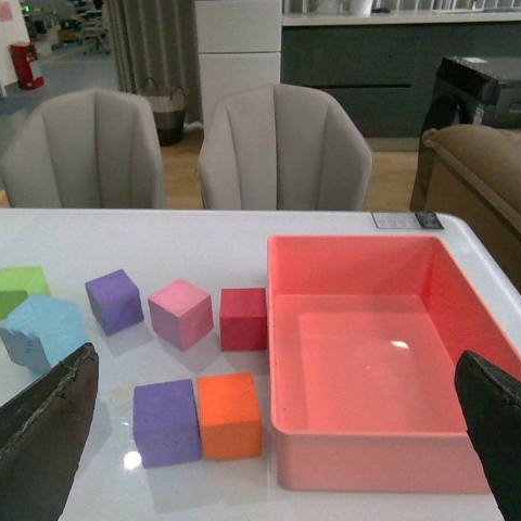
Q1. Estimate the purple cube seen at (166, 421)'s real width, not how big it looks in the image. I need it in centimetres. Reply in plain English.
A1. The breadth of the purple cube seen at (166, 421) is about 6.1 cm.

Q2. Checking: how far is the orange cube seen at (231, 415) from my camera right now? I need it in centimetres. Reply in plain English.
A2. From the viewpoint of this photo, the orange cube seen at (231, 415) is 41.6 cm away.

Q3. So how far away from us is the pink bin in this picture? I need it in centimetres. Reply in plain English.
A3. The depth at the pink bin is 37.0 cm.

